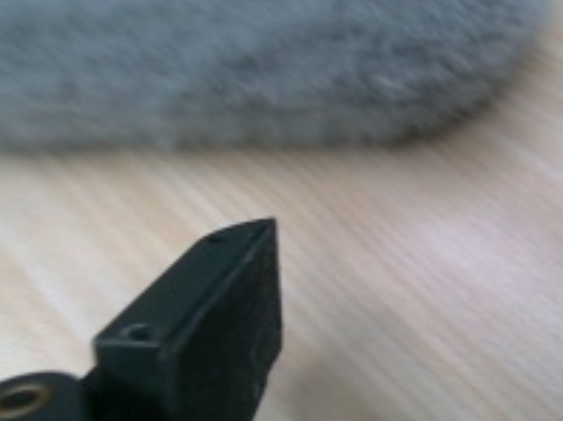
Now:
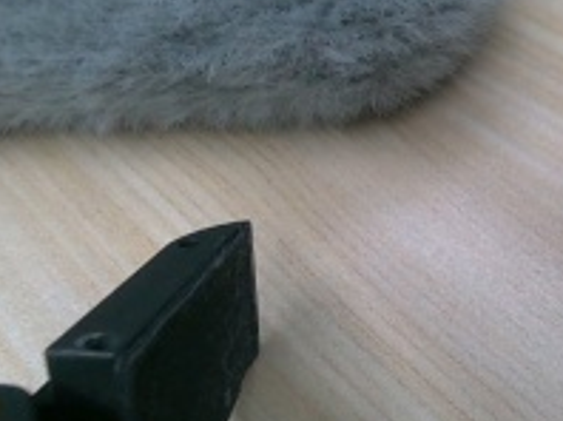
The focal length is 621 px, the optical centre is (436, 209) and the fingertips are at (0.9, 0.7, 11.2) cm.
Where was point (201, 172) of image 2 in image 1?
[254, 187]
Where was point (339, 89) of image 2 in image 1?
[388, 112]
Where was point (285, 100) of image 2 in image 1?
[337, 122]
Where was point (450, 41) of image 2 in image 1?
[491, 68]
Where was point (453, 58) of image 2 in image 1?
[492, 82]
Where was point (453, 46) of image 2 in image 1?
[493, 72]
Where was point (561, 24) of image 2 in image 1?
out of view
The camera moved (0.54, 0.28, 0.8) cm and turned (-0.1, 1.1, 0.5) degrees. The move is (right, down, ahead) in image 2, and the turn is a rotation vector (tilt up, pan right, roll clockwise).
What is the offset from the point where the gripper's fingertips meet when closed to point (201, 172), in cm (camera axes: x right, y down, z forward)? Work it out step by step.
In image 1: (254, 187)
Lens distortion: small
With the camera's turn undone = (254, 187) rotated by (0.1, -1.1, -0.5) degrees = (241, 187)
Parallax in x = 241 − 201 = 40 px
Pixels from centre = 241 − 436 = -195 px
Depth = (focal length × move right − pixels from centre × move ahead) ÷ parallax = (621 × 0.54 − (-195) × 0.8) ÷ 40 = (335.34 − (-156)) ÷ 40 = 491.34 ÷ 40 = 12.3 cm
Right of the camera = (x − centre x) × depth ÷ focal length = (201 − 436) × 12.3 ÷ 621 = -4.7 cm
Down from the camera = (y − centre y) × depth ÷ focal length = (172 − 209) × 12.3 ÷ 621 = -0.7 cm
Offset = (right, down, depth) − fingertips = (-4.7, -0.7, 12.3) − (0.9, 0.7, 11.2) = (-5.6, -1.4, 1.1) cm
Between the fingers? no
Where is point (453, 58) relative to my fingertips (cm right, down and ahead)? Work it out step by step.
In image 1: (492, 82)
Lens distortion: small
With the camera's turn undone = (492, 82) rotated by (0.1, -1.1, -0.5) degrees = (479, 81)
Parallax in x = 479 − 453 = 26 px
Pixels from centre = 479 − 436 = 43 px
Depth = (focal length × move right − pixels from centre × move ahead) ÷ parallax = (621 × 0.54 − 43 × 0.8) ÷ 26 = (335.34 − 34.4) ÷ 26 = 300.94 ÷ 26 = 11.6 cm
Right of the camera = (x − centre x) × depth ÷ focal length = (453 − 436) × 11.6 ÷ 621 = 0.3 cm
Down from the camera = (y − centre y) × depth ÷ focal length = (58 − 209) × 11.6 ÷ 621 = -2.8 cm
Offset = (right, down, depth) − fingertips = (0.3, -2.8, 11.6) − (0.9, 0.7, 11.2) = (-0.6, -3.5, 0.4) cm
Between the fingers? no
